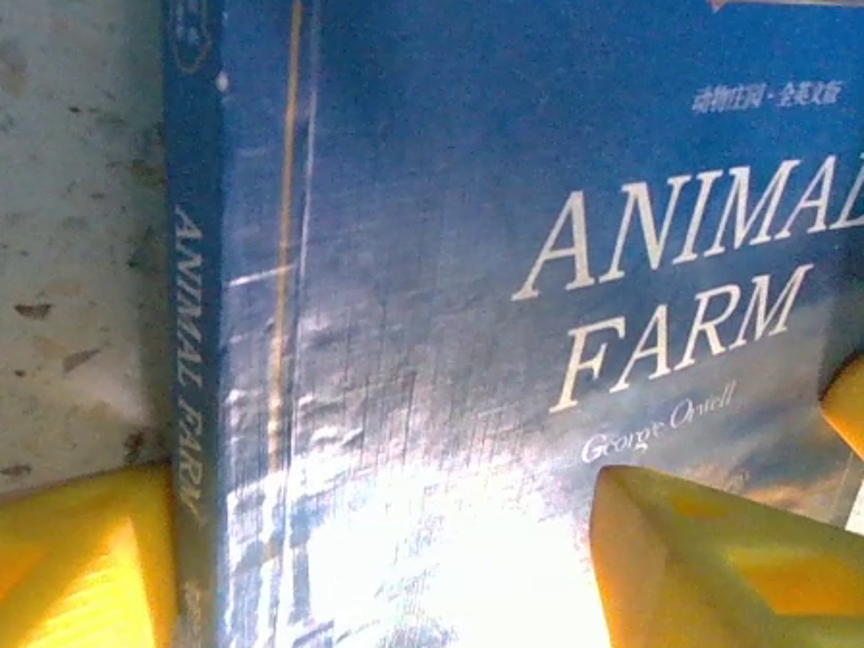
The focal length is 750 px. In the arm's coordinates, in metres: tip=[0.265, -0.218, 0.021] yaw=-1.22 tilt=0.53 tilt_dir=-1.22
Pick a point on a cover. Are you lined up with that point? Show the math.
Cover: at (571, 114)
Spot straight below the gripper: (388, 504)
Offset right in the picture ≈ 0.021 m
Offset up in the picture ≈ 0.048 m
Picture right, in the arm's axes = (cos(yaw), sin(yaw)) = (cos(-1.22), sin(-1.22)) = (0.344, -0.939)
Picture up, in the arm's axes = (-sin(yaw), cos(yaw)) = (0.939, 0.344)
Move = offset right × picture right + offset up × picture up = 0.021 × (0.344, -0.939) + 0.048 × (0.939, 0.344) = (0.052, -0.003) m
New position = tip + move = (0.265, -0.218) + (0.052, -0.003) = (0.317, -0.221) m
Length of the move = √(0.052² + (-0.003)²) = 0.052 m
Lined up (within 0.02 m)? 0.052 ≥ 0.02, so no
